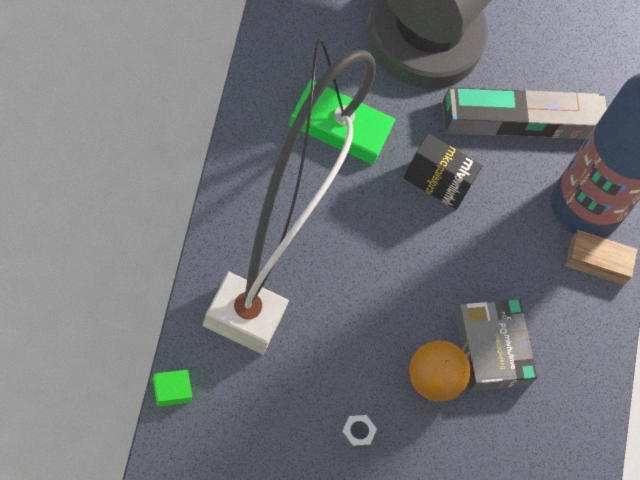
What is the depth value of the box @ 521,112?
A: 111 cm
B: 67 cm
C: 305 cm
D: 184 cm
=> D
The point at 38,272 nearer to the lens than the block @ 601,257?
A: Yes
B: No
=> B
How distant is the point at 544,106 from the nut @ 362,423?
A: 44 cm
B: 180 cm
C: 362 cm
D: 89 cm
=> A
Checking: how far is the point at 368,135 from the box @ 521,112?
A: 28 cm
B: 18 cm
=> B
